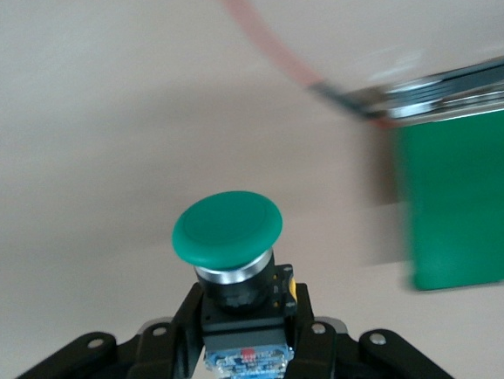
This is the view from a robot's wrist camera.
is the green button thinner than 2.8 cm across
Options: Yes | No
No
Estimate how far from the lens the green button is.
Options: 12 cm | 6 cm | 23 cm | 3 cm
12 cm
